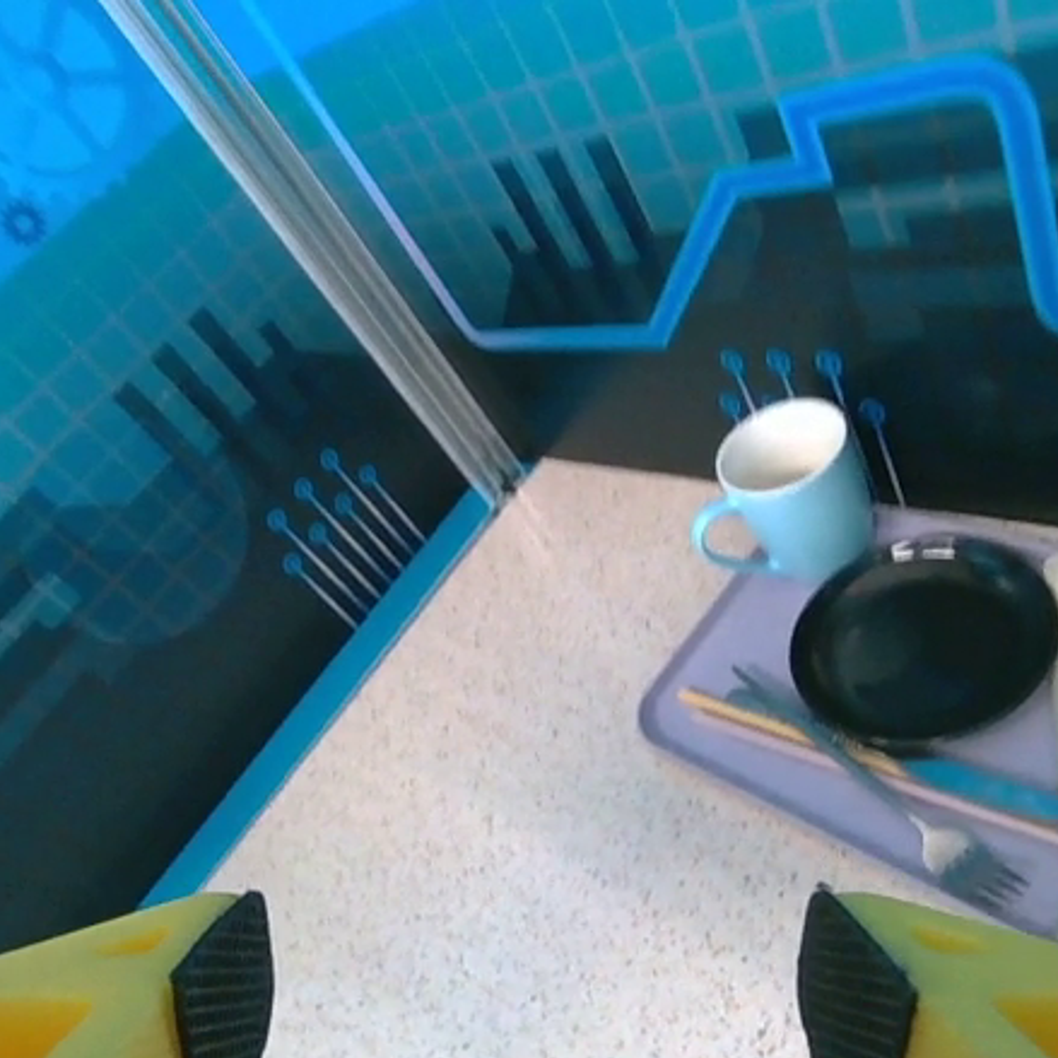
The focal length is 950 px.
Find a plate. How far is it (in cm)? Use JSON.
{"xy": [926, 635], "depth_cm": 55.6}
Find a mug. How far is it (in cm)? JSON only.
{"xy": [794, 483], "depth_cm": 61.9}
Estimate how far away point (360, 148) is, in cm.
70.4
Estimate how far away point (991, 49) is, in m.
0.393
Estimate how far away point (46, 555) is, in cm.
71.6
